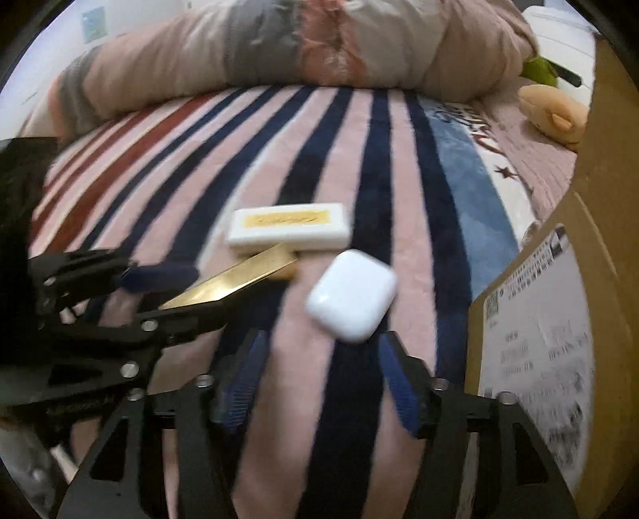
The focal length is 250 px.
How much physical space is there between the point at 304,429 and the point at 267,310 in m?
0.07

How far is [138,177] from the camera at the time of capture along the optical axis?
0.23m

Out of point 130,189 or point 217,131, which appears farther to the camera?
point 217,131

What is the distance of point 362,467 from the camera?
0.316ft

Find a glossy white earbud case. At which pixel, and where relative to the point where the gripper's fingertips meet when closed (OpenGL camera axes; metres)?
(351, 295), offset (0.017, 0.024, -0.006)

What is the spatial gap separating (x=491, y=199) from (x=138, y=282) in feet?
1.05

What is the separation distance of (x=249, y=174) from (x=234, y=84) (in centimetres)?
36.6

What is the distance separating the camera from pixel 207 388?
7.2 cm

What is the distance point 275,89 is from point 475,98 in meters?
0.44

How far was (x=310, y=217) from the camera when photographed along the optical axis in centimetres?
16.5

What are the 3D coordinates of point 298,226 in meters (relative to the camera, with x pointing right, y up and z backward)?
(-0.014, 0.031, -0.161)

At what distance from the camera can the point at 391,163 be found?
0.23 metres

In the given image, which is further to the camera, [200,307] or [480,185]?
[480,185]

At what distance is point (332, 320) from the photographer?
0.13 metres

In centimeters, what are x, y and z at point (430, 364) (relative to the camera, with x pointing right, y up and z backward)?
(6.5, -5.4, -12.7)

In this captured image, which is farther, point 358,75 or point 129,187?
point 358,75

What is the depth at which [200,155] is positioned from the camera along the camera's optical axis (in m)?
0.24

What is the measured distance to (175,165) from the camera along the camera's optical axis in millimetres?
234

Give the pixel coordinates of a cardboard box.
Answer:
(599, 239)
